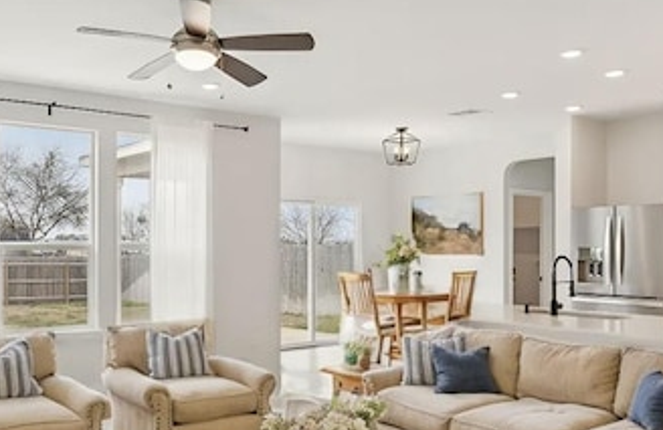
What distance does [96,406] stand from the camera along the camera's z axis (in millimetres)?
3688

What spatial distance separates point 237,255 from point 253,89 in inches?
63.5

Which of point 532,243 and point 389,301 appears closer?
point 389,301

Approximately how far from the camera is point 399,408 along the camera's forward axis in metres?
4.25

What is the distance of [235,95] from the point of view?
6.15 meters

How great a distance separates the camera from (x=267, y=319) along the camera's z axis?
685cm

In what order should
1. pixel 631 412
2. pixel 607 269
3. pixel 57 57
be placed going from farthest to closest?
pixel 607 269, pixel 57 57, pixel 631 412

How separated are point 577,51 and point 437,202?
4596 mm

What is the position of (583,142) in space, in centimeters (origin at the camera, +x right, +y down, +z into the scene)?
(254, -73, 780)

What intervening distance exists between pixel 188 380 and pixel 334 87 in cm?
274

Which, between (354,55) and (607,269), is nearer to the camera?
(354,55)

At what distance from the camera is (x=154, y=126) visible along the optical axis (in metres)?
6.12

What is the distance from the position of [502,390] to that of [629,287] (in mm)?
3065

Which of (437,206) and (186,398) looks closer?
(186,398)

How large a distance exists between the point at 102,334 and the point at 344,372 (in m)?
2.10

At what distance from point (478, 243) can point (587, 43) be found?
14.5 ft

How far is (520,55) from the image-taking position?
5212 millimetres

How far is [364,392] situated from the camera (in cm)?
462

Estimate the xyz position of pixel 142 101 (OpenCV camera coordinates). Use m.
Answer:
(-1.68, -1.00, 6.19)

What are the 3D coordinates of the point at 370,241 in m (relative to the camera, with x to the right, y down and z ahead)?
(0.51, 0.37, 9.97)

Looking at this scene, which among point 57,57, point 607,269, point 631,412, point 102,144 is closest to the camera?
point 631,412

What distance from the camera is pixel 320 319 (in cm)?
973

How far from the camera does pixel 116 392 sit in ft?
14.4
